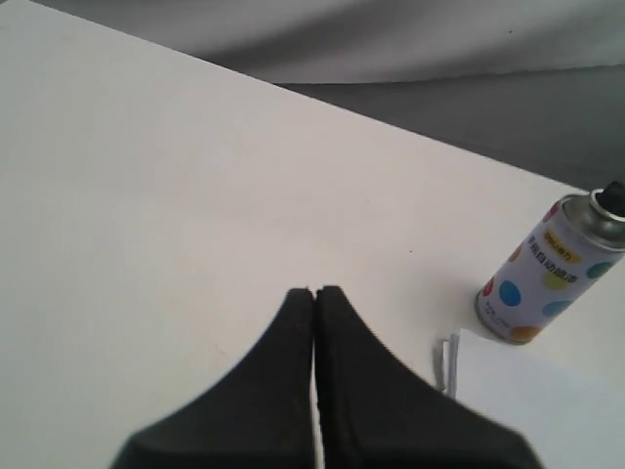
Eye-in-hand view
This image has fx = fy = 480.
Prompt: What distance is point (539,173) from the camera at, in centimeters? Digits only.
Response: 94.0

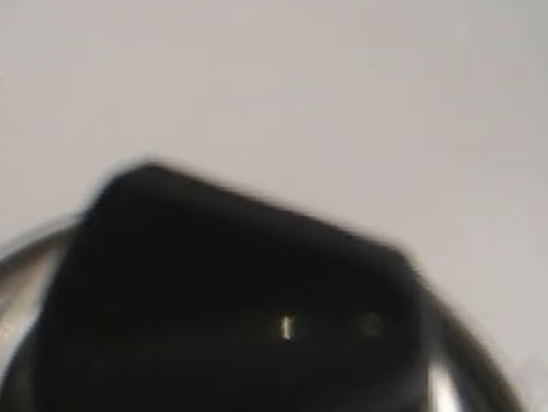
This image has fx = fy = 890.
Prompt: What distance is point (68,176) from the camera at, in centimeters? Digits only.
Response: 25.5

